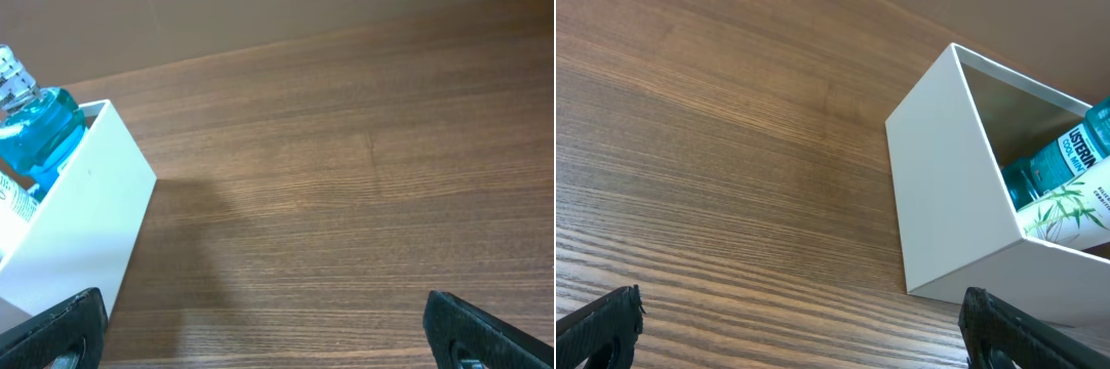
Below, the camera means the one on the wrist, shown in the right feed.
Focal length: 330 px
> lateral offset of the bottle at (x=1079, y=143) from the gripper fingers? Use a full sentence.
The left/right gap between the gripper fingers and the bottle at (x=1079, y=143) measures 24.9 centimeters right.
> Say the depth of the bottle at (x=1079, y=143). Use a full sentence.
From the lens, the bottle at (x=1079, y=143) is about 29.7 centimeters away.
